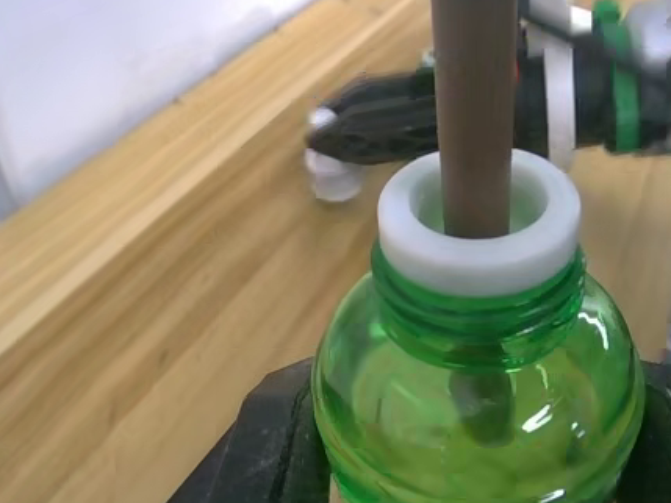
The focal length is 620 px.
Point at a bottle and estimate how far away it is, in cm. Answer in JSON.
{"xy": [480, 392], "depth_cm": 6.7}
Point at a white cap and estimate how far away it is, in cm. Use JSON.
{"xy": [507, 264], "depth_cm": 5.9}
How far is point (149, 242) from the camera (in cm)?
31.0
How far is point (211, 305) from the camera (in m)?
0.290
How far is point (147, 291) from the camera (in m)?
0.291
